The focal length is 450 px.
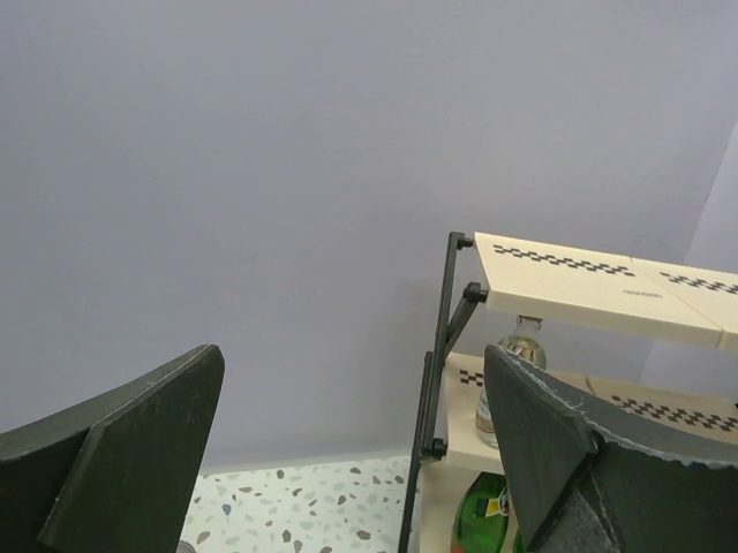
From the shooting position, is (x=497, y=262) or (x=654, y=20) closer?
(x=497, y=262)

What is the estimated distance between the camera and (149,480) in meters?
0.099

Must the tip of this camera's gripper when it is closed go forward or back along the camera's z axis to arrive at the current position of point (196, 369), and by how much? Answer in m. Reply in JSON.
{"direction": "back", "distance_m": 0.022}

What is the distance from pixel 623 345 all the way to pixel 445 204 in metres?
0.543

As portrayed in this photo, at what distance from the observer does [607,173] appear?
78.0 cm

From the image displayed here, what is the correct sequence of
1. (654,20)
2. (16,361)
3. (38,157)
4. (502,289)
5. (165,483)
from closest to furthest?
(165,483)
(502,289)
(38,157)
(16,361)
(654,20)

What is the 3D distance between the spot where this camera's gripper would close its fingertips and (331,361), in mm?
620

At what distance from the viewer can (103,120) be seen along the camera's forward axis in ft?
1.801

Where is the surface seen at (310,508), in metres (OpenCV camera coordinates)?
(-0.102, 0.356, 0.695)

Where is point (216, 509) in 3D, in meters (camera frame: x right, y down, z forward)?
(-0.241, 0.346, 0.671)

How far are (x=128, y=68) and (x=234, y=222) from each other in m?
0.224

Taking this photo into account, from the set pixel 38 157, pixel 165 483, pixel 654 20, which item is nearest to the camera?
pixel 165 483

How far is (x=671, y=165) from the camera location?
811mm

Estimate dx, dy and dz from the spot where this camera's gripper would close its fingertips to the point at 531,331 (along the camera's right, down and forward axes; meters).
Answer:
(0.184, 0.034, 0.362)

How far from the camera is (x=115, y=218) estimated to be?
59.1 cm

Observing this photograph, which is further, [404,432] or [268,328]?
[404,432]

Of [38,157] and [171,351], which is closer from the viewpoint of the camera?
[38,157]

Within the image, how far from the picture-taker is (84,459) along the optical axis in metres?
0.077

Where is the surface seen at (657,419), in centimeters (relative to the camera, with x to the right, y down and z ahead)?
(40.9, 20.3, 64.6)

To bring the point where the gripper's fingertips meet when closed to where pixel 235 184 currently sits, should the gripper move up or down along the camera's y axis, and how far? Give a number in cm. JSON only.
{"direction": "up", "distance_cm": 15.6}

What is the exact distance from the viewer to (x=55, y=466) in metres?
0.070

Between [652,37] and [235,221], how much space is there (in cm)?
71.7

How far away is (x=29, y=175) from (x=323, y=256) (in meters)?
0.386

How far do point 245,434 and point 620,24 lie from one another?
897 mm

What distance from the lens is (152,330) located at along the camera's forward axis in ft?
2.148

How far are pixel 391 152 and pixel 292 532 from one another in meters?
0.577

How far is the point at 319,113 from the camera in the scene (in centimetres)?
61.7
